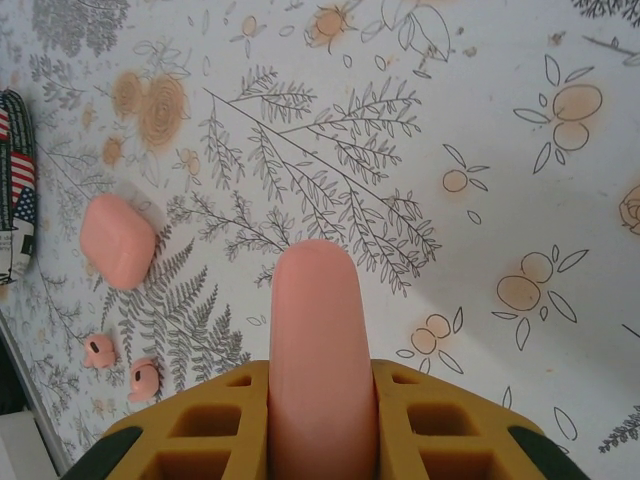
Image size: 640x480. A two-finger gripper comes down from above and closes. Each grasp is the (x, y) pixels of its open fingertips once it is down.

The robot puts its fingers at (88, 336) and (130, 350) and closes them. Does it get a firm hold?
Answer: Yes

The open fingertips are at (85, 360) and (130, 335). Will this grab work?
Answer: No

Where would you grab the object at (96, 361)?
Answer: [[105, 315], [109, 381]]

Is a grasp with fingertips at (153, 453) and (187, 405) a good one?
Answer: No

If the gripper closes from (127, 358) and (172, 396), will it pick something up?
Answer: Yes

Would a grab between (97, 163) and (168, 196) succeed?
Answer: No

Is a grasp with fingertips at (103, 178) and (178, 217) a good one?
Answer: No

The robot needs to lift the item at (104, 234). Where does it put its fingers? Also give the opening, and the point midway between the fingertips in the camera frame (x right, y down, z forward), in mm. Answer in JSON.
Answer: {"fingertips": [[100, 277], [135, 175]], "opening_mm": 75, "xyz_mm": [-130, -7, 249]}

